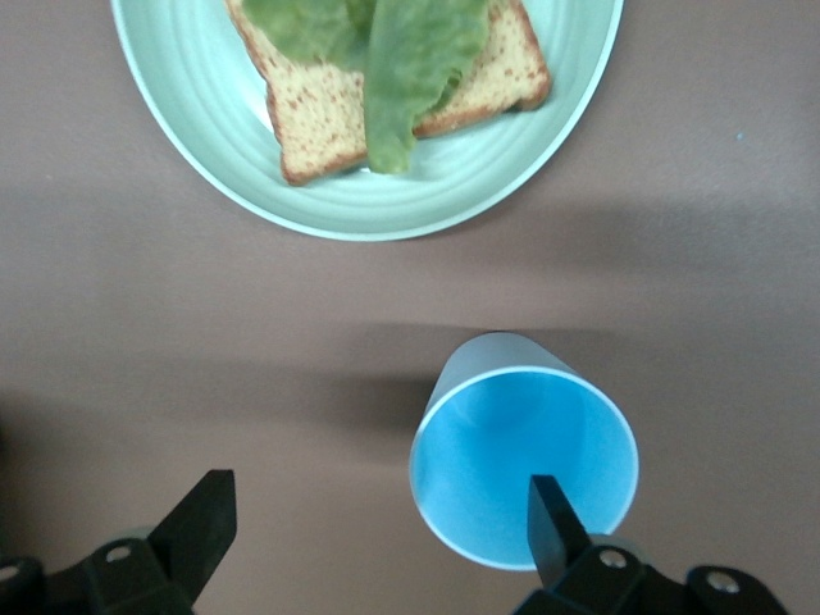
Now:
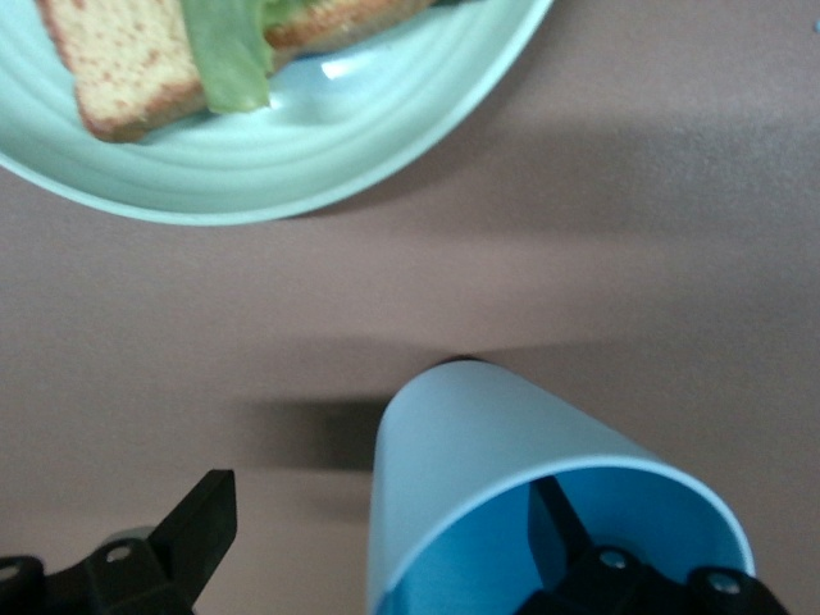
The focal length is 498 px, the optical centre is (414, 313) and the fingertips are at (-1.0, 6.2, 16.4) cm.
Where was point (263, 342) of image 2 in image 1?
[363, 327]
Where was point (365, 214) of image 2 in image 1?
[448, 240]
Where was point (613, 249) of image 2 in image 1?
[610, 269]
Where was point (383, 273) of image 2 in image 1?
[456, 281]
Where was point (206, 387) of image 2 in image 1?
[318, 358]
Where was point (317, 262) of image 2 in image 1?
[410, 271]
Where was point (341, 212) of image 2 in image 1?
[431, 237]
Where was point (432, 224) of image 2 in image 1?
[491, 249]
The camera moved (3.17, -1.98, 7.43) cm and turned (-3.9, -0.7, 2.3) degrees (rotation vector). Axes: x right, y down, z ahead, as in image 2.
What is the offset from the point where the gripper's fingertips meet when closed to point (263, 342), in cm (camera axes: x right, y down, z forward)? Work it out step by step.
Match in image 1: (363, 327)
Lens distortion: small
Corrected for the turn = (363, 327) rotated by (3.9, 0.7, -2.3) degrees = (369, 295)
Disparity in x = 369 - 263 = 106 px
Pixels from centre = 369 - 414 = -45 px
Depth = (focal length * move right - pixels from centre * move ahead) / disparity = (498 * 3.17 - (-45) * 7.43) / 106 = (1578.66 - (-334.35)) / 106 = 1913.01 / 106 = 18.0 cm
Right of the camera = (x - centre x) * depth / focal length = (263 - 414) * 18.0 / 498 = -5.5 cm
Down from the camera = (y - centre y) * depth / focal length = (342 - 313) * 18.0 / 498 = 1.0 cm
From the fingertips = (right, down, depth) - fingertips = (-5.5, 1.0, 18.0) - (-1.0, 6.2, 16.4) = (-4.5, -5.2, 1.6) cm
Between the fingers? no
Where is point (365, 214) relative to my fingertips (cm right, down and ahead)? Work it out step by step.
Match in image 1: (448, 240)
Lens distortion: small
Corrected for the turn = (448, 240) rotated by (3.9, 0.7, -2.3) degrees = (451, 203)
Disparity in x = 451 - 365 = 86 px
Pixels from centre = 451 - 414 = 37 px
Depth = (focal length * move right - pixels from centre * move ahead) / disparity = (498 * 3.17 - 37 * 7.43) / 86 = (1578.66 - 274.91) / 86 = 1303.75 / 86 = 15.2 cm
Right of the camera = (x - centre x) * depth / focal length = (365 - 414) * 15.2 / 498 = -1.5 cm
Down from the camera = (y - centre y) * depth / focal length = (214 - 313) * 15.2 / 498 = -3.0 cm
From the fingertips = (right, down, depth) - fingertips = (-1.5, -3.0, 15.2) - (-1.0, 6.2, 16.4) = (-0.5, -9.2, -1.2) cm
Between the fingers? no
